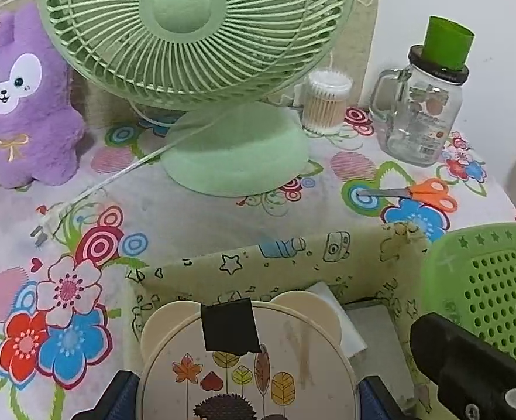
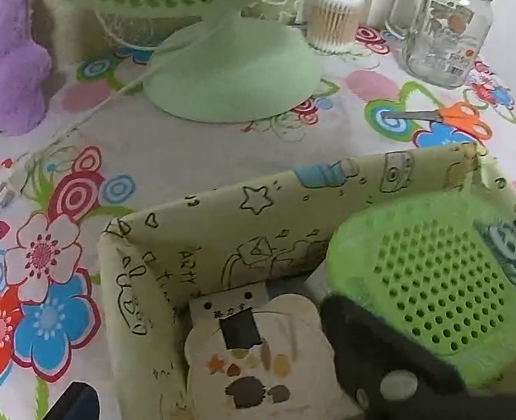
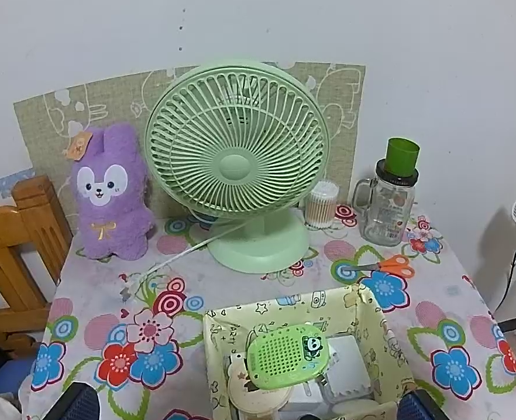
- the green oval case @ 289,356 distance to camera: 36 centimeters
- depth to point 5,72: 46 centimeters
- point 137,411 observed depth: 36 centimeters
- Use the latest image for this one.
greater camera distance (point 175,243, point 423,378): point 175,243
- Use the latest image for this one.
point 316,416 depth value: 35 centimeters
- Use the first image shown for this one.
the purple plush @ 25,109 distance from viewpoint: 32 centimeters
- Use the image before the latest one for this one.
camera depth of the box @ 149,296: 14 centimeters
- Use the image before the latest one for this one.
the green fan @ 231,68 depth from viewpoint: 31 centimeters
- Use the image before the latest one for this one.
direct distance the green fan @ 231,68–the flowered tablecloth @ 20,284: 25 centimeters
